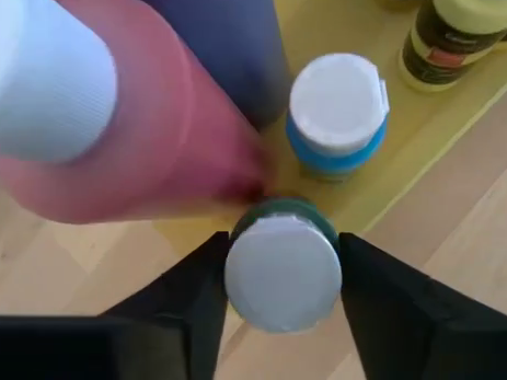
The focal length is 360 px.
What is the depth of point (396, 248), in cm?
18.5
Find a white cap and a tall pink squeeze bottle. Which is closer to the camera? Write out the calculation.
White cap: at (340, 106), depth ≈ 9.8 cm
Tall pink squeeze bottle: at (72, 61), depth ≈ 4.8 cm
Compare the depths: 4.8 < 9.8
Closer to the camera: tall pink squeeze bottle
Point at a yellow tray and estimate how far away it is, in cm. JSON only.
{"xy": [335, 19], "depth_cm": 20.1}
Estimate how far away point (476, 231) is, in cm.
17.8
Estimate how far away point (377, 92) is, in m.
0.098
